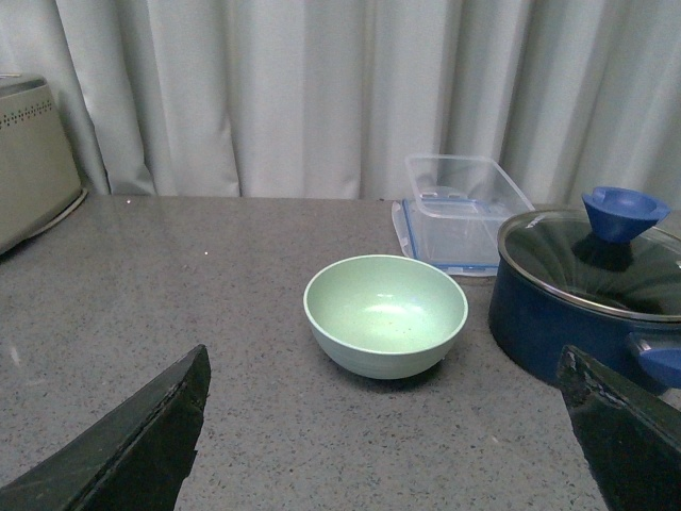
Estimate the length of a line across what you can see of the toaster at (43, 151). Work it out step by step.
Real span: about 20.8 cm
Edges: (43, 78), (43, 229)
Span in the image = 229 - 78 = 151 px
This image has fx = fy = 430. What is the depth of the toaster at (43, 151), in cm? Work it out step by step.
Depth = focal length * real span / span in the image = 430 * 20.8 / 151 = 59.2 cm
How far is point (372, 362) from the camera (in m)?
0.31
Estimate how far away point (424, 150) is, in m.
0.67
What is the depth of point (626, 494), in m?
0.08
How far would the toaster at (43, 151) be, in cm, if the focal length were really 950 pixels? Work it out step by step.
Depth = focal length * real span / span in the image = 950 * 20.8 / 151 = 130.9 cm
